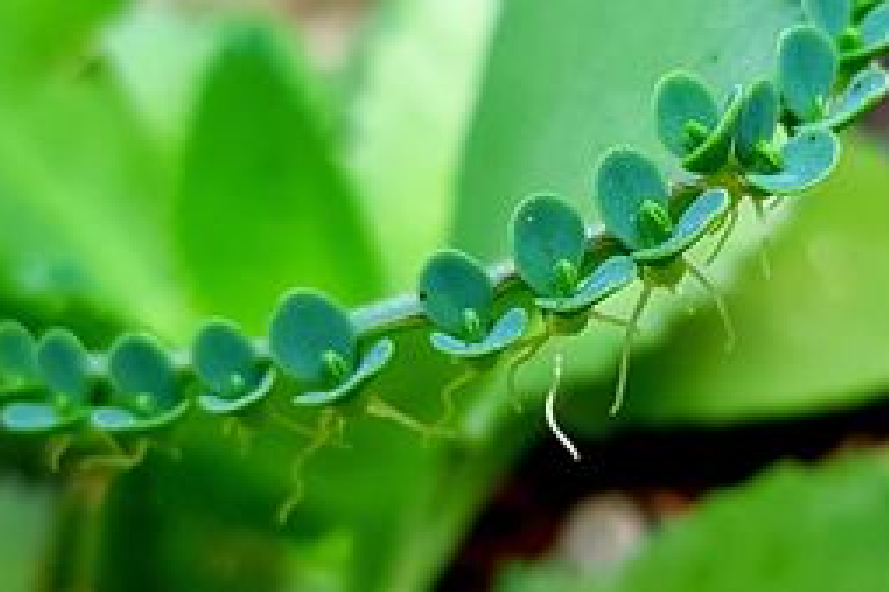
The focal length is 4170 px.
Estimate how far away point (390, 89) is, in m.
0.384
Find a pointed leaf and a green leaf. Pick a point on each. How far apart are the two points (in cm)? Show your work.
Pointed leaf: pixel (267, 187), depth: about 35.0 cm
Green leaf: pixel (859, 537), depth: about 33.3 cm
Difference across the image: about 5.5 cm
Depth difference = 35.0 - 33.3 = 1.7 cm
Straight-line distance = sqrt(difference across the image^2 + depth difference^2) = sqrt(5.5^2 + 1.7^2) = 5.8 cm
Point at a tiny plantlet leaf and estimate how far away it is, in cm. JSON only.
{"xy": [593, 288], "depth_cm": 26.4}
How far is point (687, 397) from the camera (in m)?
0.392
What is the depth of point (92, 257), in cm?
35.9
